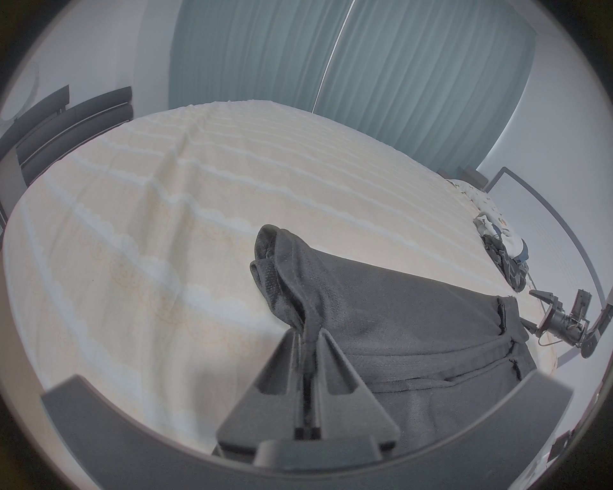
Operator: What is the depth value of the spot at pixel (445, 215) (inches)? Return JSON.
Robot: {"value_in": 15.5}
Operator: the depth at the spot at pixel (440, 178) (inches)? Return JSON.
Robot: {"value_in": 36.2}
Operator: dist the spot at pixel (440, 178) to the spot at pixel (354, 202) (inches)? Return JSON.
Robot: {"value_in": 46.3}
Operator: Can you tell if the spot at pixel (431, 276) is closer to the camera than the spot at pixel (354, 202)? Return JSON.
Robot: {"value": true}
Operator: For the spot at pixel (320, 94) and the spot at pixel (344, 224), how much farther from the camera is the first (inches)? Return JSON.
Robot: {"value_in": 34.0}
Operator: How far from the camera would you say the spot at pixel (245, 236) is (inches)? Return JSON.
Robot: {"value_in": 5.7}
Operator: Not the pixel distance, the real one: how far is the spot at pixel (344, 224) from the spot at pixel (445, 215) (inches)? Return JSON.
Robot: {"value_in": 16.3}
